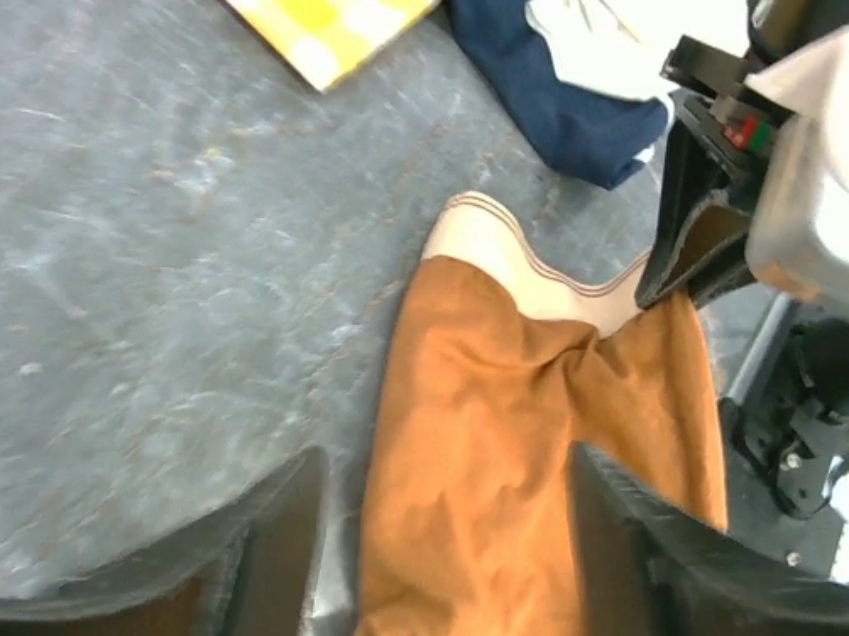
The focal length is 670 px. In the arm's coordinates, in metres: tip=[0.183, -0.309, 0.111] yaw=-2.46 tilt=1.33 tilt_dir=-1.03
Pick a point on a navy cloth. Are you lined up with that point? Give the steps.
Navy cloth: at (589, 134)
Going straight down, the gripper lands at: (304, 535)
Error right in the picture: about 0.127 m
Error up in the picture: about 0.218 m
Picture right, in the arm's axes = (cos(yaw), sin(yaw)) = (cos(-2.46), sin(-2.46)) = (-0.777, -0.630)
Picture up, in the arm's axes = (-sin(yaw), cos(yaw)) = (0.630, -0.777)
Move = error right * picture right + error up * picture up = 0.127 * (-0.777, -0.630) + 0.218 * (0.630, -0.777) = (0.039, -0.249) m
New position = tip + move = (0.183, -0.309) + (0.039, -0.249) = (0.222, -0.558) m
Distance to move = sqrt(0.039^2 + (-0.249)^2) = 0.252 m
Lined up (within 0.02 m)? 0.252 >= 0.02, so no
